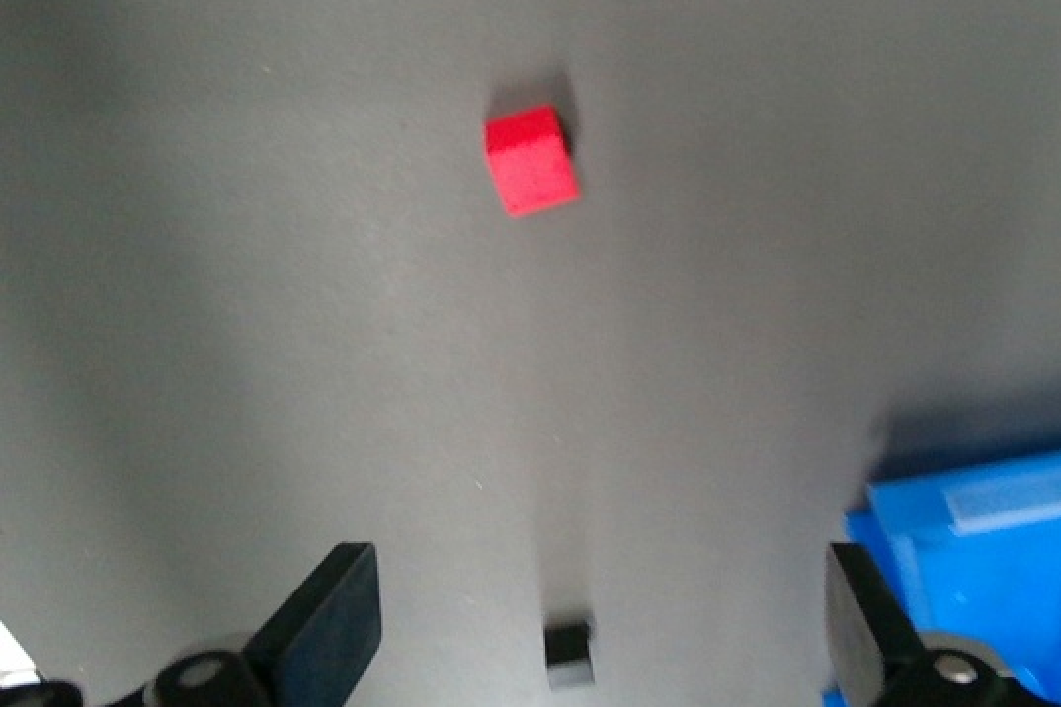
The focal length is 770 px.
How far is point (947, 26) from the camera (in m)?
0.391
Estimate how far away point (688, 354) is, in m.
0.478
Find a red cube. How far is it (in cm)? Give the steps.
Pixel: (528, 160)
Endpoints: (515, 113), (543, 208)
Size in pixels = sqrt((543 - 515)**2 + (208 - 113)**2) = 99 px
Real size ~ 4.8 cm
Distance from the camera = focal length * real size / size in pixels = 770 * 4.8 / 99 = 37.3 cm
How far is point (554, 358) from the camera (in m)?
0.461
